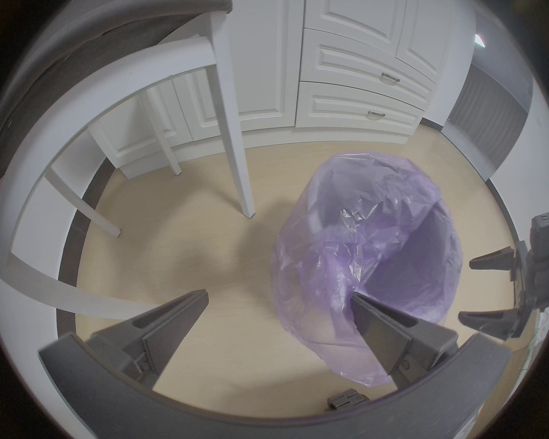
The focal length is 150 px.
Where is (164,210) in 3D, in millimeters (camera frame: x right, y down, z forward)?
(-369, -33, 430)

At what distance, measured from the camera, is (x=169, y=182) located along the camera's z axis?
0.50 m

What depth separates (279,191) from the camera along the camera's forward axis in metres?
0.47

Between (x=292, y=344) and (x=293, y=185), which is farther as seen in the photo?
(x=293, y=185)

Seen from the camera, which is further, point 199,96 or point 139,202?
point 139,202

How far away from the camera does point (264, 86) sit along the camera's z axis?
1.243 feet

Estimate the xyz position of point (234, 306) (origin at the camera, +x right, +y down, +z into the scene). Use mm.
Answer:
(-89, 193, 295)

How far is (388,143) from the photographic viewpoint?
67.8 cm

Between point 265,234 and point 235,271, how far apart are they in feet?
0.41

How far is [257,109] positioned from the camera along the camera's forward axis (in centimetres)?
44.9

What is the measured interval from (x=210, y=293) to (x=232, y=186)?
32.9cm

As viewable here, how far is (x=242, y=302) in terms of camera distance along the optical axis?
301 mm

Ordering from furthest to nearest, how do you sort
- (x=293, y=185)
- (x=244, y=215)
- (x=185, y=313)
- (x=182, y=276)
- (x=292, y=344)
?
(x=293, y=185) → (x=244, y=215) → (x=182, y=276) → (x=292, y=344) → (x=185, y=313)

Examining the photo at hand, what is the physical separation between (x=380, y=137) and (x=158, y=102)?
3.306ft

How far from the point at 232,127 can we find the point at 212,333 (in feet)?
1.30

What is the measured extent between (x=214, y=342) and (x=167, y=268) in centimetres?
22.5

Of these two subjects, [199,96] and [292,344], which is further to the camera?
[199,96]

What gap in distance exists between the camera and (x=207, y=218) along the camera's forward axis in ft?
1.36

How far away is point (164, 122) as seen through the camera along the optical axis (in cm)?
38.3

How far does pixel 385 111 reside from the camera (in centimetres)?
49.2

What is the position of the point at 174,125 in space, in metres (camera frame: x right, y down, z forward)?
(-0.353, -0.334, 0.408)

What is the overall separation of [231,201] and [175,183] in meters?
0.26

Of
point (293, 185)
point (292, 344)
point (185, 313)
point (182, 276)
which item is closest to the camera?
point (185, 313)
